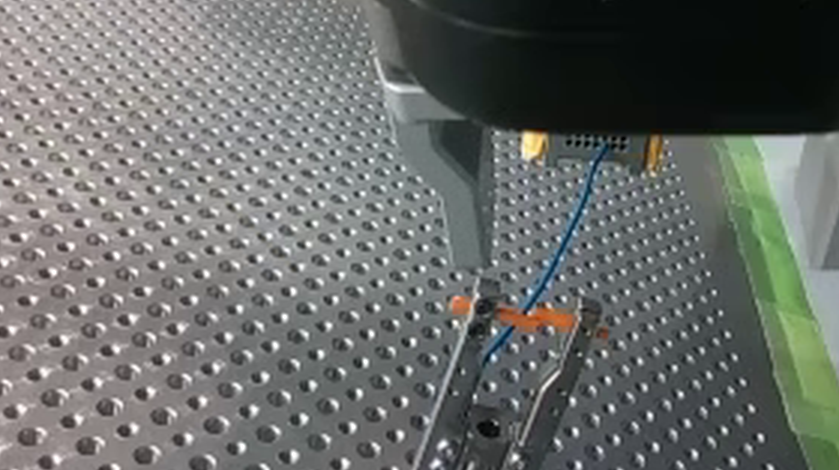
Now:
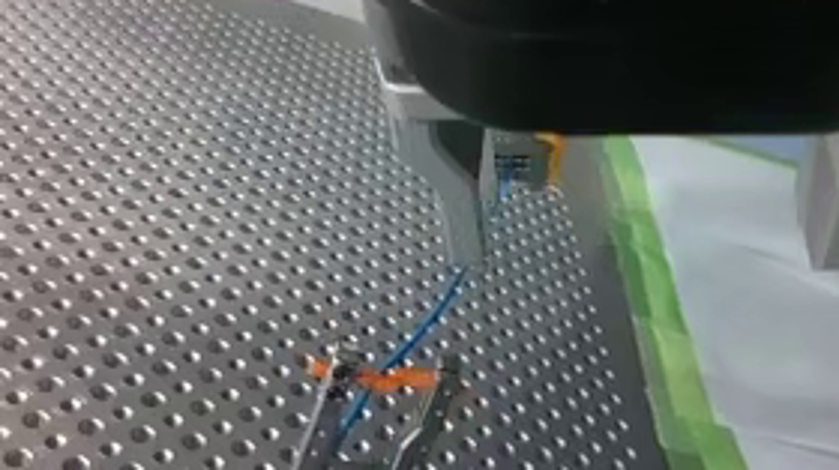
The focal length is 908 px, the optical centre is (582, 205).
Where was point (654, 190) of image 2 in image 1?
[773, 176]
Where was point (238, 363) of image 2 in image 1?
[367, 334]
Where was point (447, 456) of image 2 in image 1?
[573, 431]
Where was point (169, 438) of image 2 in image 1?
[303, 403]
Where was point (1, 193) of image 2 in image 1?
[145, 170]
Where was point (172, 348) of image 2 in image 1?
[304, 318]
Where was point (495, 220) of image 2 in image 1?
[613, 202]
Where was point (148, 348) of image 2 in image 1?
[282, 318]
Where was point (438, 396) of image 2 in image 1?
[580, 337]
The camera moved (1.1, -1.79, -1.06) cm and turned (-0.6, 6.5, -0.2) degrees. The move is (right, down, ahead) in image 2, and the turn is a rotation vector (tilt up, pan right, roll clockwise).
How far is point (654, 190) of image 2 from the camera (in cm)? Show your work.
Match in image 1: (773, 176)
Lens distortion: small
With the camera's turn undone = (773, 176) rotated by (0.6, -6.5, 0.2) degrees = (668, 168)
Shift in y = 168 - 190 = -22 px
Pixels from centre = 168 - 205 = -37 px
Depth = (focal length * move down - pixels from centre * move ahead) / shift = (908 * (-1.79) - (-37) * (-1.06)) / (-22) = (-1625.32 - 39.22) / (-22) = -1664.54 / (-22) = 75.7 cm
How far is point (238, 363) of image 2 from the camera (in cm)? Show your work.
Match in image 1: (367, 334)
Lens distortion: small
With the camera's turn undone = (367, 334) rotated by (0.6, -6.5, 0.2) degrees = (255, 328)
Shift in y = 328 - 363 = -35 px
Pixels from centre = 328 - 205 = 123 px
Depth = (focal length * move down - pixels from centre * move ahead) / shift = (908 * (-1.79) - 123 * (-1.06)) / (-35) = (-1625.32 - (-130.38)) / (-35) = -1494.94 / (-35) = 42.7 cm
